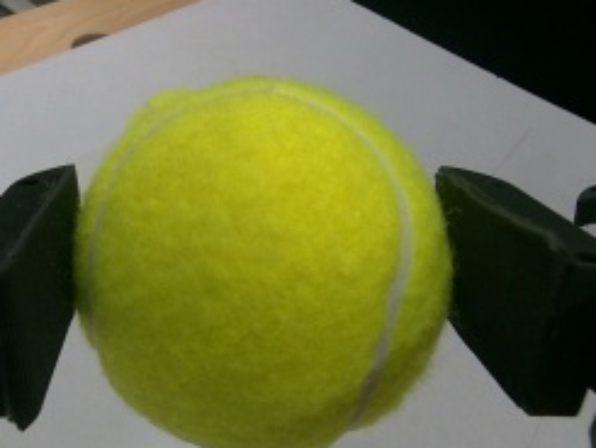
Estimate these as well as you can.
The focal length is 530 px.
Q: Which is at a greater distance from the camera, the spot at (480, 225) or the tennis ball at (263, 269)?
1: the tennis ball at (263, 269)
2: the spot at (480, 225)
A: 2
Q: The tennis ball at (263, 269) is how far from the spot at (480, 225)?
1: 5 cm
2: 3 cm
3: 8 cm
A: 1
Q: Work out how far the spot at (139, 25) is from the camera's viewpoint.
1: 76 cm
2: 44 cm
A: 2
